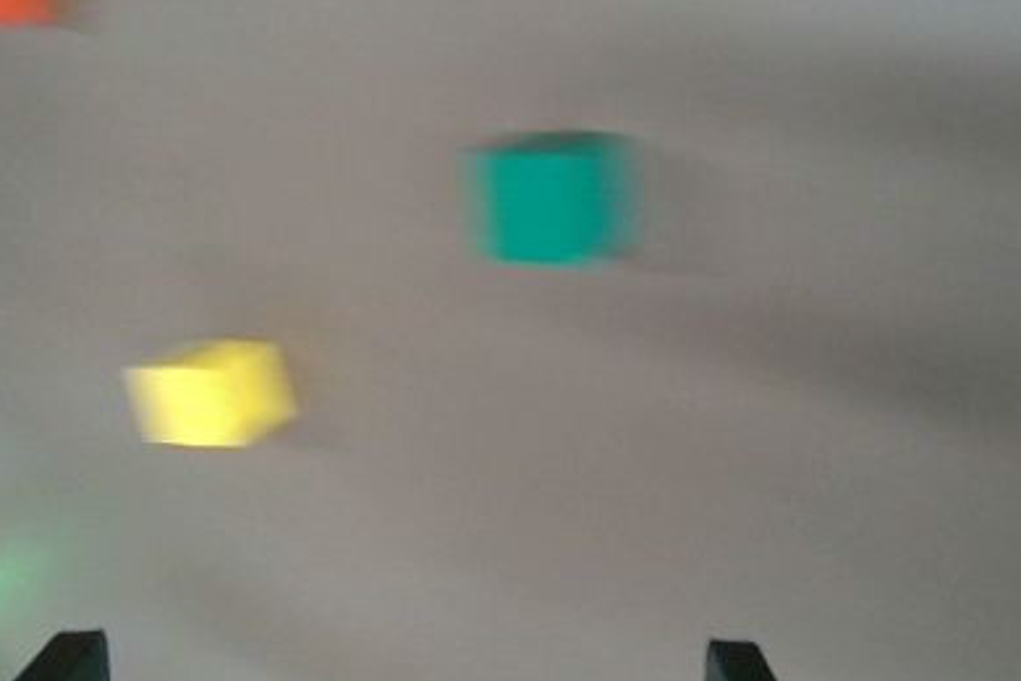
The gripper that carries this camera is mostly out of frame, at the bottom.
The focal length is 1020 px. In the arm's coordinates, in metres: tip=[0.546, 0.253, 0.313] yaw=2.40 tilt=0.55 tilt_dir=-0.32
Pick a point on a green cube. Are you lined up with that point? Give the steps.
Green cube: at (548, 192)
Spot straight below the gripper: (815, 212)
Offset right in the picture ≈ -0.102 m
Offset up in the picture ≈ 0.009 m
Picture right, in the arm's axes = (cos(yaw), sin(yaw)) = (cos(2.40), sin(2.40)) = (-0.737, 0.675)
Picture up, in the arm's axes = (-sin(yaw), cos(yaw)) = (-0.675, -0.737)
Move = offset right × picture right + offset up × picture up = -0.102 × (-0.737, 0.675) + 0.009 × (-0.675, -0.737) = (0.069, -0.075) m
Target = tip + move = (0.546, 0.253) + (0.069, -0.075) = (0.615, 0.178) m
Length of the move = √(0.069² + (-0.075)²) = 0.102 m
Lined up (within 0.02 m)? 0.102 ≥ 0.02, so no
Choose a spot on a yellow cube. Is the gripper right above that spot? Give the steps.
Yellow cube: at (205, 391)
Spot straight below the gripper: (815, 212)
Offset right in the picture ≈ -0.317 m
Offset up in the picture ≈ -0.132 m
Picture right, in the arm's axes = (cos(yaw), sin(yaw)) = (cos(2.40), sin(2.40)) = (-0.737, 0.675)
Picture up, in the arm's axes = (-sin(yaw), cos(yaw)) = (-0.675, -0.737)
Move = offset right × picture right + offset up × picture up = -0.317 × (-0.737, 0.675) + (-0.132) × (-0.675, -0.737) = (0.323, -0.117) m
Target = tip + move = (0.546, 0.253) + (0.323, -0.117) = (0.869, 0.136) m
Length of the move = √(0.323² + (-0.117)²) = 0.344 m
Lined up (within 0.02 m)? 0.344 ≥ 0.02, so no
